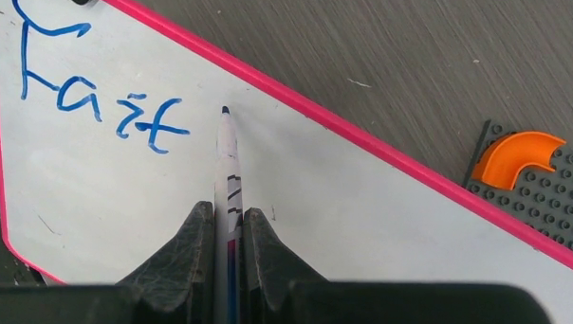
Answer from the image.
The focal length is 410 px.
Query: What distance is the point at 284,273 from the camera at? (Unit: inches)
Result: Somewhere near 3.3 in.
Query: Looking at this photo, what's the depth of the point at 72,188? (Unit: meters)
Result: About 0.262 m.
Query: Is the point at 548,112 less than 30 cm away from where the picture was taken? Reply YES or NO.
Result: NO
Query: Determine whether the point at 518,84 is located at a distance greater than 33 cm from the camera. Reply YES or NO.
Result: YES
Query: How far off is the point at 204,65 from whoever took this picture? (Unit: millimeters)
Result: That's 176 mm.
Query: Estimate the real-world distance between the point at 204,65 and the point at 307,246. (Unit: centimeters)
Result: They're about 11.2 cm apart.
